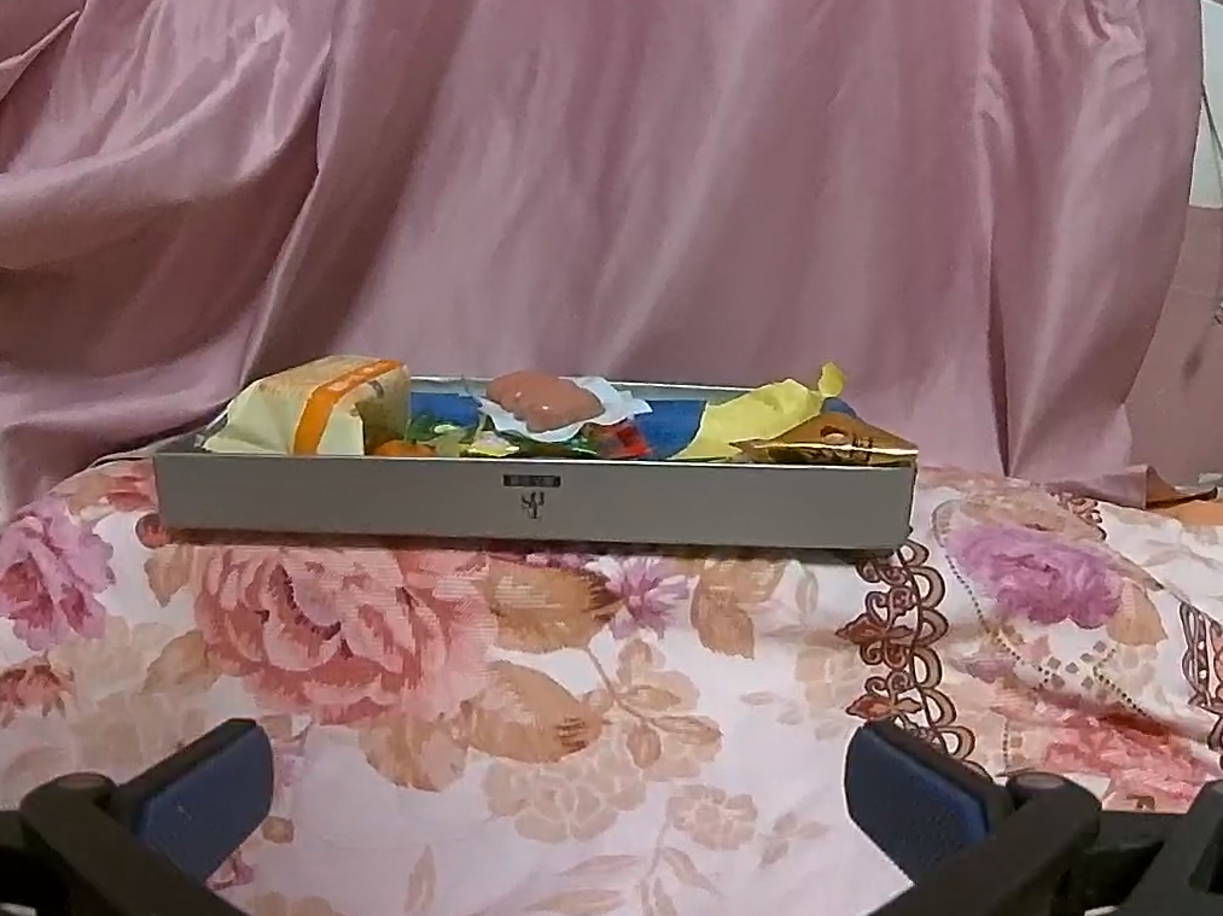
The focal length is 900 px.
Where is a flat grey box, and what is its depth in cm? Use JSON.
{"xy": [535, 502], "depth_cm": 37.6}
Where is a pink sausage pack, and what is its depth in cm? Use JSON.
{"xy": [541, 400], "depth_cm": 39.4}
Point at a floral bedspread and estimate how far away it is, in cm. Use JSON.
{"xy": [553, 641], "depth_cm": 38.9}
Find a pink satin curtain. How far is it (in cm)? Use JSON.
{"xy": [674, 98], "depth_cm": 59.4}
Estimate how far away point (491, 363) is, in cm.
66.3
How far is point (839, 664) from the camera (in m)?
0.38
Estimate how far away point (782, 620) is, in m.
0.38
